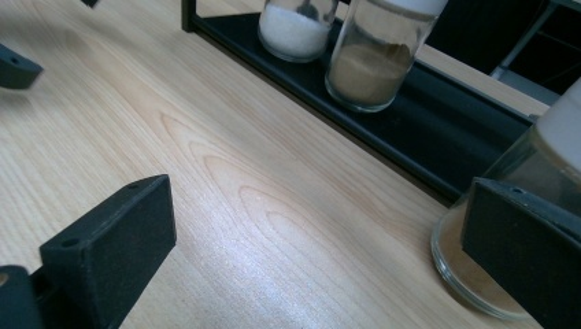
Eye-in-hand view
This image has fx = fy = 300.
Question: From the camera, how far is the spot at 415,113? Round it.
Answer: 10 inches or so.

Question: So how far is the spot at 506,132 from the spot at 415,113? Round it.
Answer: Just about 4 inches.

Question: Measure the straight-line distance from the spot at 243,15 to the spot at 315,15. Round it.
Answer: roughly 5 inches

